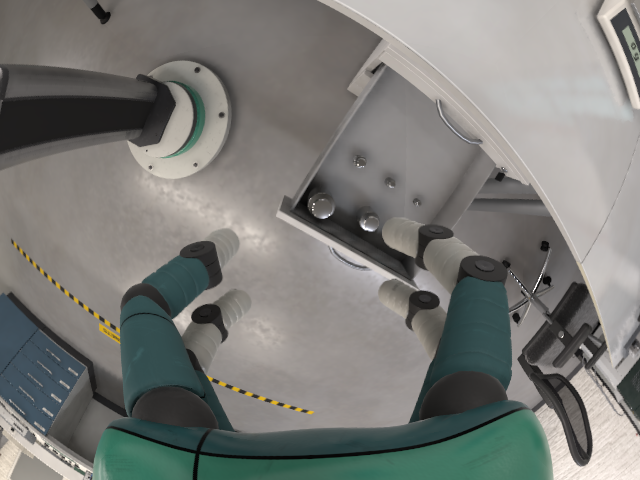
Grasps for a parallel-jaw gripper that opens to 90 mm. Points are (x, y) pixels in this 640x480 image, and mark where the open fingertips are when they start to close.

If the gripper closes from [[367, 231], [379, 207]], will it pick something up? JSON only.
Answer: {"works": true}

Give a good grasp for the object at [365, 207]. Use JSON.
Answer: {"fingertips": [[356, 226], [379, 211]]}

